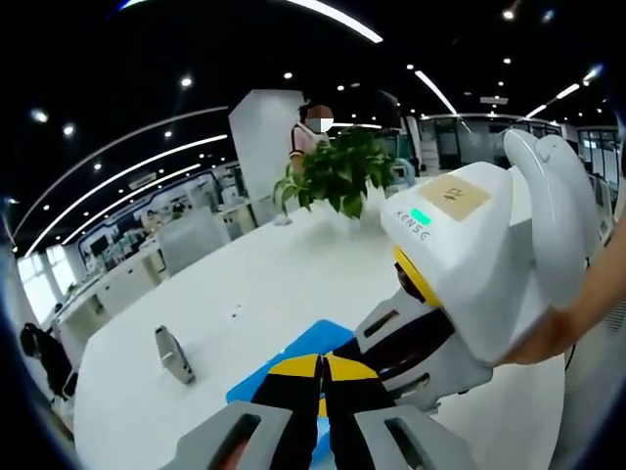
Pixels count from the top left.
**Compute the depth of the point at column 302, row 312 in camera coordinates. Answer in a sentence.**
The distance between the lens and the point at column 302, row 312 is 37 cm.

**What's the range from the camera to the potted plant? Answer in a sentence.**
From the viewpoint of this photo, the potted plant is 50 cm away.

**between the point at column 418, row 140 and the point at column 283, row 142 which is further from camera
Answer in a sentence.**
Of the pair the point at column 418, row 140 and the point at column 283, row 142, the one farther out is the point at column 418, row 140.

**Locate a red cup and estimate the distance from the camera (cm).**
I can't answer that: there isn't a red cup in the photo.

